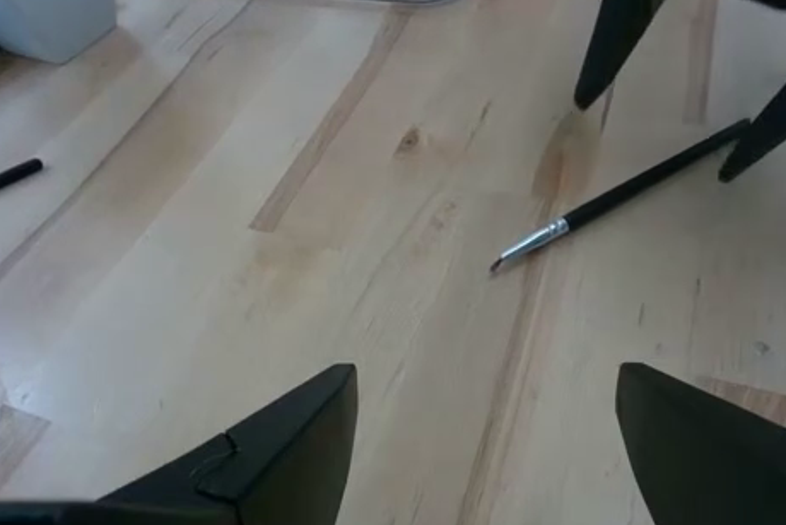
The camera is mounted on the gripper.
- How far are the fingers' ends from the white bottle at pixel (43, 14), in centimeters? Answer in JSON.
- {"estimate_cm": 33.1}
